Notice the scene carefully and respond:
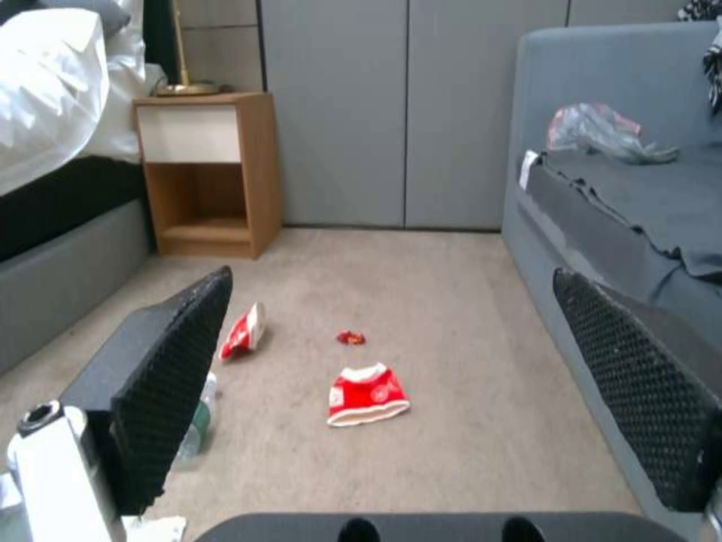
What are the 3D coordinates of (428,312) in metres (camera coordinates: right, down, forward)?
(0.196, 0.090, 1.064)

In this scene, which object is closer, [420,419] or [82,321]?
[420,419]

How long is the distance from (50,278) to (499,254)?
1403mm

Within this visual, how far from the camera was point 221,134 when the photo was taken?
1.27 metres

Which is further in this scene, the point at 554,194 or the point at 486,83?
the point at 486,83

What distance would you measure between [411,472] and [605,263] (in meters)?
0.45

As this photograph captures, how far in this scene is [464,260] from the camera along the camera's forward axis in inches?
53.00

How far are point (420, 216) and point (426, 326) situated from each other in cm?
69.4

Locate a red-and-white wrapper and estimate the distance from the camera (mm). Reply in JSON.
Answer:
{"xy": [244, 330], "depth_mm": 904}

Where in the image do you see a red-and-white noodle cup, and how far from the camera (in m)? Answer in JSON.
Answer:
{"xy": [367, 392], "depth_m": 0.754}

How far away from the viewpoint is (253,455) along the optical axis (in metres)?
0.67

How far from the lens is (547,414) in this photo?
0.73m

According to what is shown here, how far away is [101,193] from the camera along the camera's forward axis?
1.14 m

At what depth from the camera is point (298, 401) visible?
0.79 m

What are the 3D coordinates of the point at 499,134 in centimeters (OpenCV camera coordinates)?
(55.9, -41.3, 146.5)

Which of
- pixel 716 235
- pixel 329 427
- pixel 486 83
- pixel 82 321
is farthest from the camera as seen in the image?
pixel 486 83

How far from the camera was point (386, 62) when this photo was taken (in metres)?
1.43

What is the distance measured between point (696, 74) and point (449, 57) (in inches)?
30.45

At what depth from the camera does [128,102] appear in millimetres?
1223
